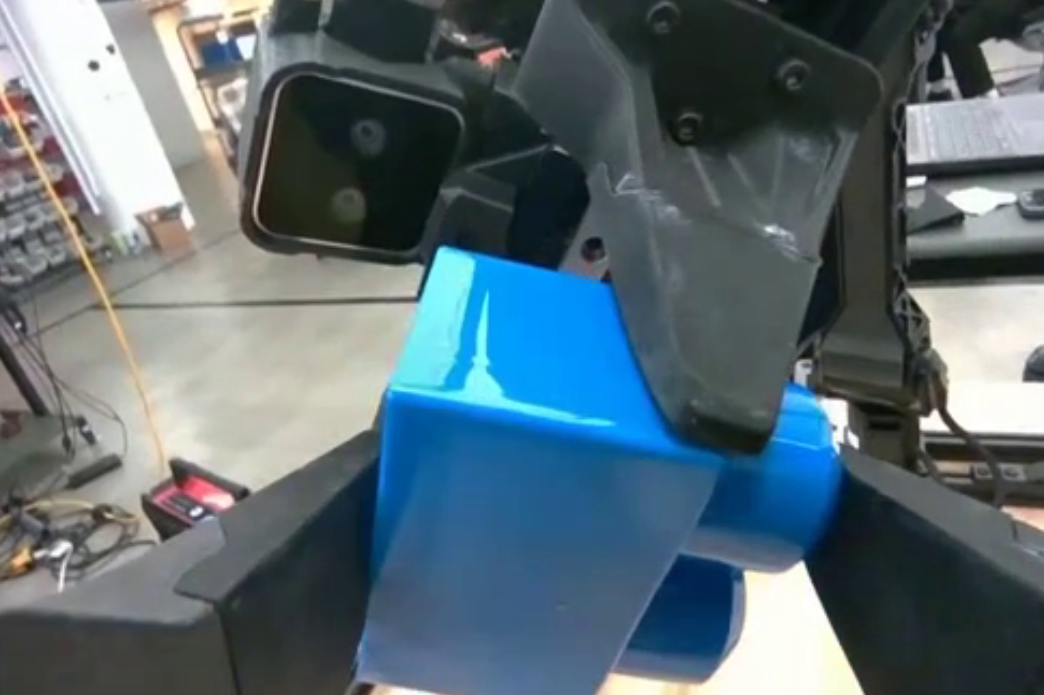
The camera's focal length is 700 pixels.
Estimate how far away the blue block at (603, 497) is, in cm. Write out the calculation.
Physical size ≈ 5.7 cm
Edges: (382, 461), (819, 533)
Size in the image = √((819 - 382)² + (533 - 461)²) = 443 px
Depth = focal length × physical size / size in the image = 700 × 5.7 / 443 = 9.0 cm
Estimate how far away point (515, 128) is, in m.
0.17
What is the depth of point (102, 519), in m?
2.42
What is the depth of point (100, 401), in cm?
329.1
